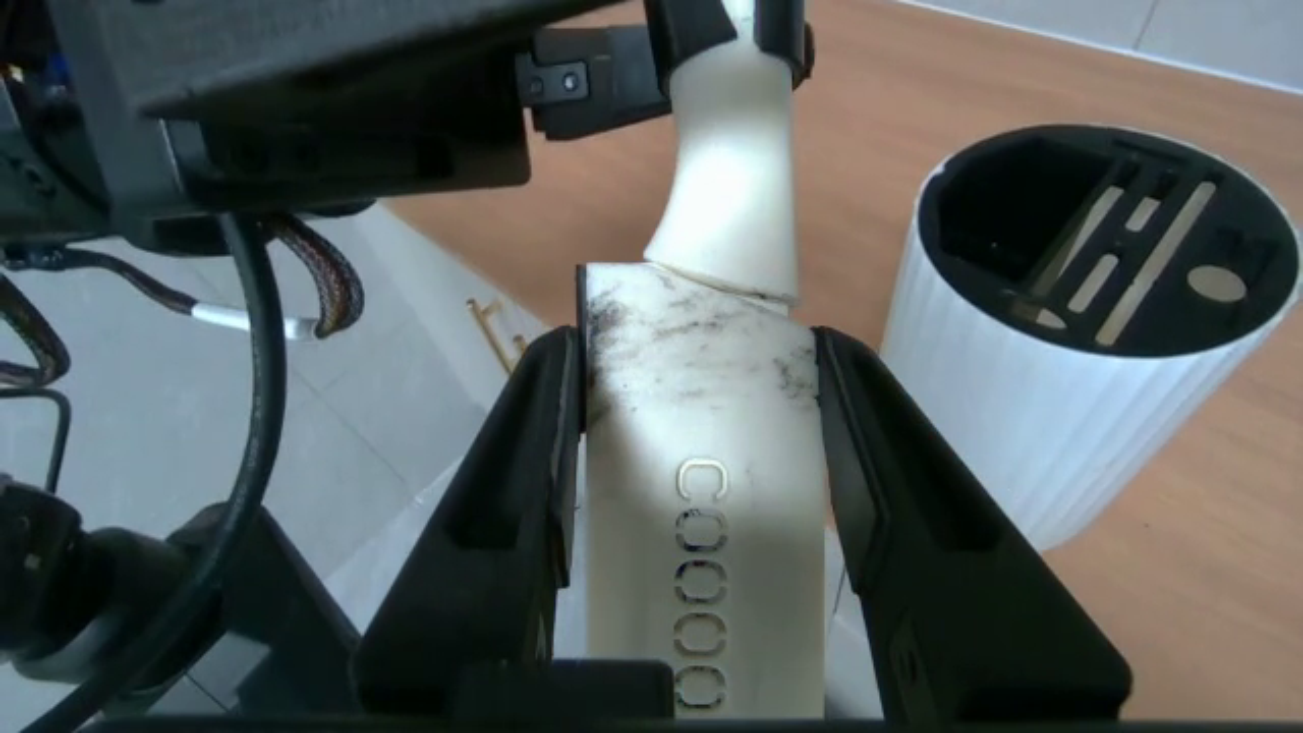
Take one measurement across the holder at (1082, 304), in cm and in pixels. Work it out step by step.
Actual span: about 15.9 cm
Edges: (937, 167), (1194, 411)
Span in pixels = sqrt((1194 - 937)^2 + (411 - 167)^2) = 354 px
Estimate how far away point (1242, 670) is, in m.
0.353
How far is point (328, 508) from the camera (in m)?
1.230
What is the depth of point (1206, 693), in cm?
34.9
